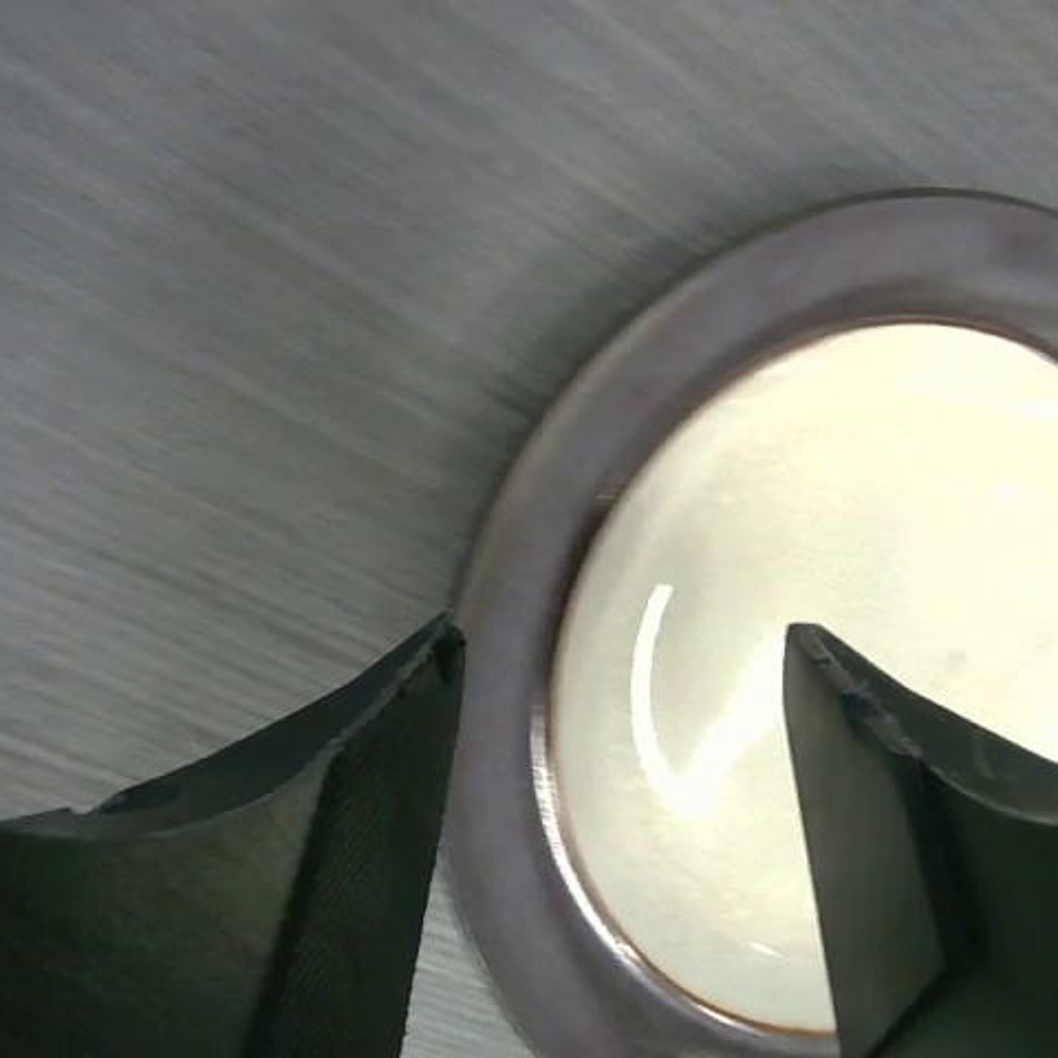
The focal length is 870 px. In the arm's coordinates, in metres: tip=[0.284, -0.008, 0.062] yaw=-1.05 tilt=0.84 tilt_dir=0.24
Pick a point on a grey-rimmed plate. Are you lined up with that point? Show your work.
Grey-rimmed plate: at (988, 263)
Spot straight below the gripper: (588, 610)
Gap right in the picture ~ 0.083 m
Gap up in the picture ~ 0.073 m
Picture right, in the arm's axes = (cos(yaw), sin(yaw)) = (cos(-1.05), sin(-1.05)) = (0.498, -0.867)
Picture up, in the arm's axes = (-sin(yaw), cos(yaw)) = (0.867, 0.498)
Move = gap right * picture right + gap up * picture up = 0.083 * (0.498, -0.867) + 0.073 * (0.867, 0.498) = (0.105, -0.036) m
New position = tip + move = (0.284, -0.008) + (0.105, -0.036) = (0.389, -0.044) m
Length of the move = sqrt(0.105**2 + (-0.036)**2) = 0.111 m
Lined up (within 0.02 m)? 0.111 >= 0.02, so no
